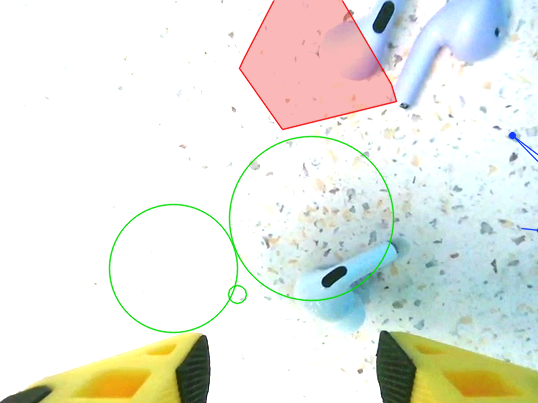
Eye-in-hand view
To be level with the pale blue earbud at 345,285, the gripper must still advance 1.8 cm.
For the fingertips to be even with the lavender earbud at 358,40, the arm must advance 2.6 cm.
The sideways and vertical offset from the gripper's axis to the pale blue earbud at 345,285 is 1.6 cm to the right and 0.7 cm up.
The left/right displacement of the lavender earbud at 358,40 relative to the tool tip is 1.6 cm to the right.
